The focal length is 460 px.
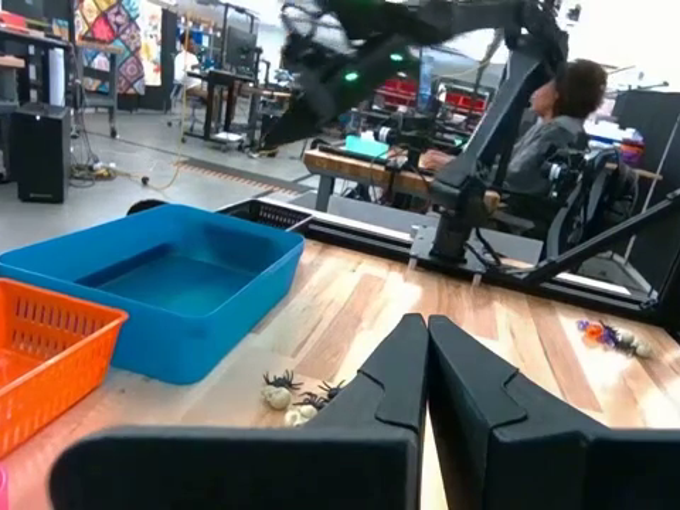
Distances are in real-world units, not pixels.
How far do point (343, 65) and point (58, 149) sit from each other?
10.414ft

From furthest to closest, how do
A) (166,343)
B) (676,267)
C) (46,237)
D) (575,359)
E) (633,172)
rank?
(46,237) > (633,172) > (676,267) > (575,359) > (166,343)

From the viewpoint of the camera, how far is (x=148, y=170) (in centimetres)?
424.8

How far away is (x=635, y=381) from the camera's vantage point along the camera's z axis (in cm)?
49.8

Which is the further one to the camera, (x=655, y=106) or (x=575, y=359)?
(x=655, y=106)

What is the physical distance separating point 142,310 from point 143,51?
213.31 inches

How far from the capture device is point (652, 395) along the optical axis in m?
0.473

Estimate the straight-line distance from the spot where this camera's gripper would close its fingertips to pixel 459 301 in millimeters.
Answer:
557

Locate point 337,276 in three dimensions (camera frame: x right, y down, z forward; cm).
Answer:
(-0.1, 3.1, 65.0)

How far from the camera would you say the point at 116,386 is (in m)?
0.369

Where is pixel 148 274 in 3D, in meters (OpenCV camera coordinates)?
(-0.220, 0.022, 0.557)

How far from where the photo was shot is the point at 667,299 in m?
0.660

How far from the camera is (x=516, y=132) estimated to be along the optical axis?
2.342ft

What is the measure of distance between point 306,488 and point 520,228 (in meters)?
1.931

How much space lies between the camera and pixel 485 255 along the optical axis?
76.5 cm

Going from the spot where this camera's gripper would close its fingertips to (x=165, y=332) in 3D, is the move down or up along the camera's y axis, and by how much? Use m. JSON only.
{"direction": "down", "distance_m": 0.039}

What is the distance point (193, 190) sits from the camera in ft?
12.822

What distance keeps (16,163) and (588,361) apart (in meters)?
3.539

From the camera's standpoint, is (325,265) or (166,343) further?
(325,265)

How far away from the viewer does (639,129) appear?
4.159 m

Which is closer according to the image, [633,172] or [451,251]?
[451,251]

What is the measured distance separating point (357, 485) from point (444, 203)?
2.297ft

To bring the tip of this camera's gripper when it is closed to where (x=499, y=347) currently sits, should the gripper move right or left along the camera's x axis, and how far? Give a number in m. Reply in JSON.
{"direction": "right", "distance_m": 0.167}

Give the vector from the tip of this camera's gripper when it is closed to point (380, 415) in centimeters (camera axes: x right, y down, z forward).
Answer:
(-1.6, 0.1, -4.8)

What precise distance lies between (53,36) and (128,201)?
58.77 inches

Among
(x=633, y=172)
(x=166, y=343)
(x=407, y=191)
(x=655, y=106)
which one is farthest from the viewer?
(x=655, y=106)

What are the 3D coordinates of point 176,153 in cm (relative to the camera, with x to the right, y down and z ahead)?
(-173.1, -108.4, 511.6)
